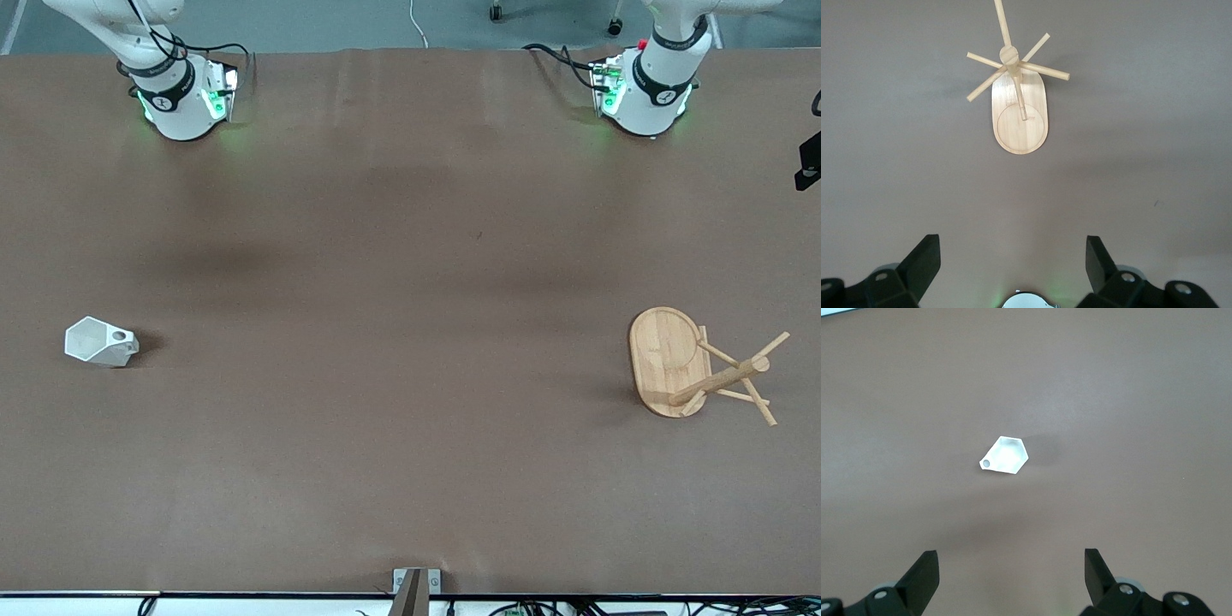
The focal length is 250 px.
how far is the rack at pixel (1019, 96) away from the gripper tips

36.6 centimeters.

